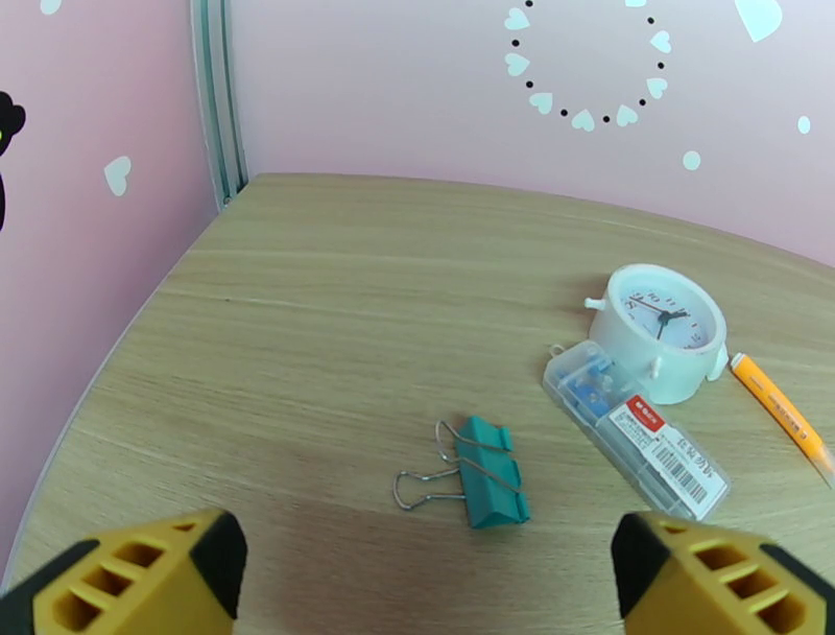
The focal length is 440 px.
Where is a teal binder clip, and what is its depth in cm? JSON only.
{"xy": [491, 479], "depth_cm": 18.9}
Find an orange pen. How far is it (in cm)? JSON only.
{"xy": [749, 373], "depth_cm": 23.9}
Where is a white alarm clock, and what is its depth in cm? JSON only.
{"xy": [659, 325], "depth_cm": 23.8}
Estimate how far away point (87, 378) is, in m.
0.28
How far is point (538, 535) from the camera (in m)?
0.18
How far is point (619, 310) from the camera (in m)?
0.23
